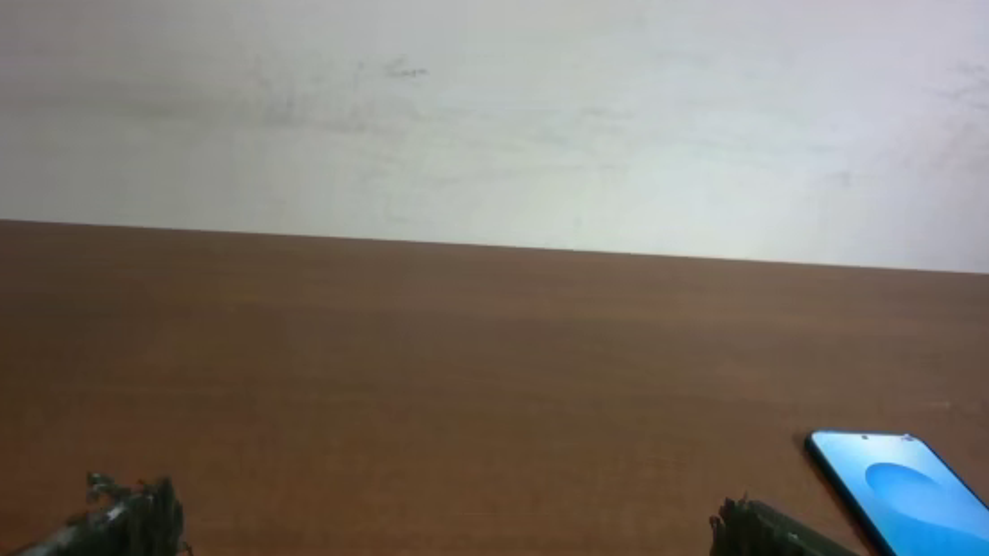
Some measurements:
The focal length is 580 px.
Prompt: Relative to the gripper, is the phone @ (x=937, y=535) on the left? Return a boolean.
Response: false

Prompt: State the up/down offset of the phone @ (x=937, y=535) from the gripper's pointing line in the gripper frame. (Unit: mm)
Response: 174 down

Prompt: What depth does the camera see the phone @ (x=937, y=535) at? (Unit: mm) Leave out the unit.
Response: 318

